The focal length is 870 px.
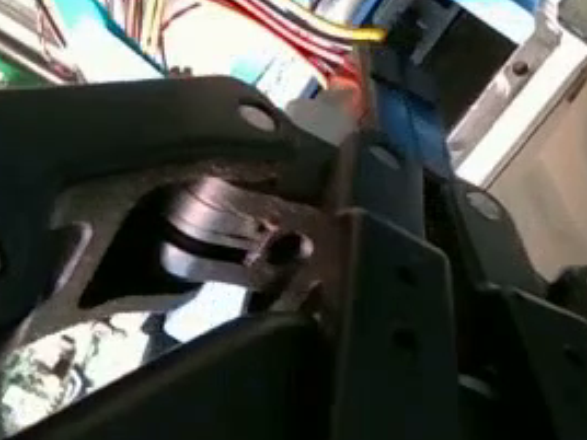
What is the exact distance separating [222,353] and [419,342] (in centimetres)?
1.9

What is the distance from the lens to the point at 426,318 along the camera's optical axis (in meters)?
0.089

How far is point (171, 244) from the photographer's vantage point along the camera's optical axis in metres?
0.109

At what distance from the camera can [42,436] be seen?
6.8cm

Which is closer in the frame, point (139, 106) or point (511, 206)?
point (139, 106)

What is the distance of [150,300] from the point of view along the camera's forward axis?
0.110 m

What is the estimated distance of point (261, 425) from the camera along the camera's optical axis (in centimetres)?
7.8

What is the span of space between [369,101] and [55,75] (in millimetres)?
208

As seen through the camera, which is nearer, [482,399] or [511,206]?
[482,399]

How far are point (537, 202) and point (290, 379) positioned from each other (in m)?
0.216

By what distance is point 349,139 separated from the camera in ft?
0.410

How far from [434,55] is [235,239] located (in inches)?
2.74

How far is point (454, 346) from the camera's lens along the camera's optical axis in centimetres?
8.7

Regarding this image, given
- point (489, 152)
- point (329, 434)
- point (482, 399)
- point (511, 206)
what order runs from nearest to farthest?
point (329, 434) < point (482, 399) < point (489, 152) < point (511, 206)

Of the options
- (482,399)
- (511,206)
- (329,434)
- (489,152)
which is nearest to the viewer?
(329,434)

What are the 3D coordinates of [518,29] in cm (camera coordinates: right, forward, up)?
(3.9, 14.7, 3.3)

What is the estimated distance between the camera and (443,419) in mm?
78

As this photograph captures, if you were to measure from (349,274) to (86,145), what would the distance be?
3.1 cm

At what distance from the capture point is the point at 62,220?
9.1cm

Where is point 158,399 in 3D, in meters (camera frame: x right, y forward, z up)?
(-0.011, 0.075, -0.015)

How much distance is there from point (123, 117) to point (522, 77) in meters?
0.089

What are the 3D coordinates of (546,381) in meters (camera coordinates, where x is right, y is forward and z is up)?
(0.026, 0.089, -0.016)
